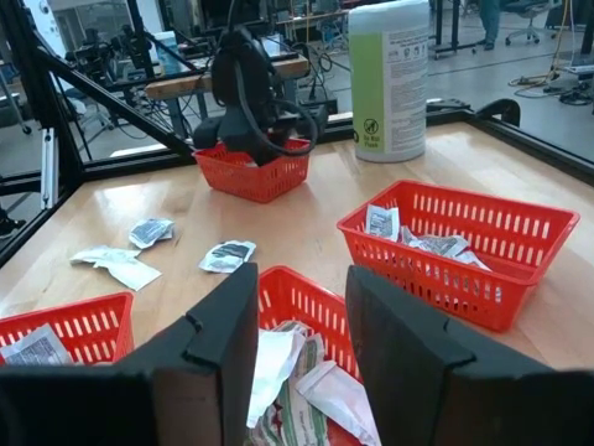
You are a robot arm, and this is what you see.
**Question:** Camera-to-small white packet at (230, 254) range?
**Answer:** 0.440 m

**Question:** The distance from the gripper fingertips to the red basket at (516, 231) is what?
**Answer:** 0.314 m

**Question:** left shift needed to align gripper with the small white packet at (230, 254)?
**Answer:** Yes

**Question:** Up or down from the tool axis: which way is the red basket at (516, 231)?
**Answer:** Down

